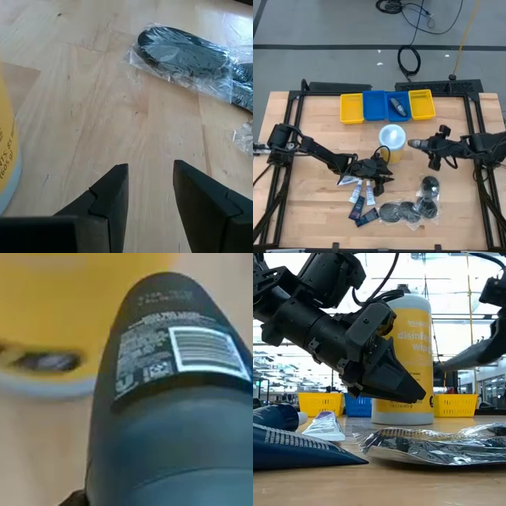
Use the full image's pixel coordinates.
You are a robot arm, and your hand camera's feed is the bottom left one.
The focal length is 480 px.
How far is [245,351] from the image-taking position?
0.359 ft

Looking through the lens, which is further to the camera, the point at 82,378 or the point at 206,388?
the point at 82,378

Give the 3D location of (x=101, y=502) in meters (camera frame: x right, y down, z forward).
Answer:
(-0.004, 0.022, 0.081)

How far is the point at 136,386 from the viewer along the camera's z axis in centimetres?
9.4

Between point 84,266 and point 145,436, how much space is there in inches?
3.86

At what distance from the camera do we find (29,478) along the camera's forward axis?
217mm

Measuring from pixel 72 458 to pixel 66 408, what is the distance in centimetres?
2.6

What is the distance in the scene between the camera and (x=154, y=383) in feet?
0.30

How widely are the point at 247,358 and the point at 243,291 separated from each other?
0.20 metres

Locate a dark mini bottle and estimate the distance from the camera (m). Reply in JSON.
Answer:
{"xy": [188, 441], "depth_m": 0.079}

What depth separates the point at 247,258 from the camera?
0.31 m

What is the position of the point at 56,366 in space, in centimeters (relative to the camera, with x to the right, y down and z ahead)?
(-3.1, -0.5, 21.6)

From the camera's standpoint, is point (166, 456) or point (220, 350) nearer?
point (166, 456)

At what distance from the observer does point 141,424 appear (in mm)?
85

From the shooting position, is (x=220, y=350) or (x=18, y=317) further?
(x=18, y=317)

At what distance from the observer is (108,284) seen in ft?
0.58

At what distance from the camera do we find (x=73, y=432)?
0.758 feet

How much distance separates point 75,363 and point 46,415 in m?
0.04
